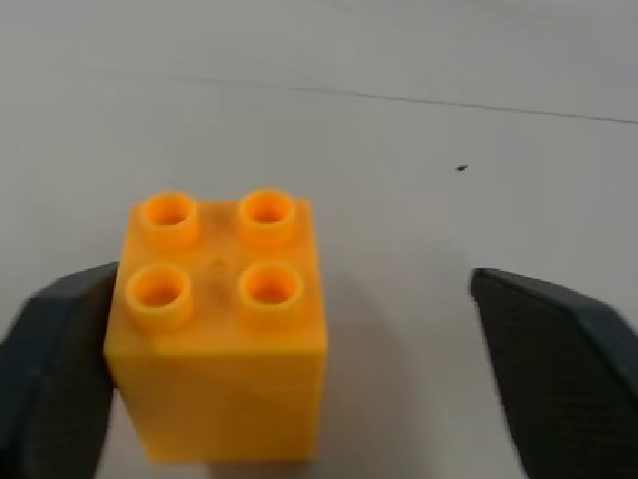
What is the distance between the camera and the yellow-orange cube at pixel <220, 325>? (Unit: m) approx. 0.078 m
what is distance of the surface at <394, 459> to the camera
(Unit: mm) approx. 100 mm
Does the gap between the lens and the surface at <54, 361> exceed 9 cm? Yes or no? no
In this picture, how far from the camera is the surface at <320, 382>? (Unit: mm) approx. 82 mm
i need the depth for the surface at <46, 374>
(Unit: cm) approx. 6.3 cm
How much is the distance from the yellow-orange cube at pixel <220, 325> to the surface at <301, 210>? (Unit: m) approx. 0.025 m
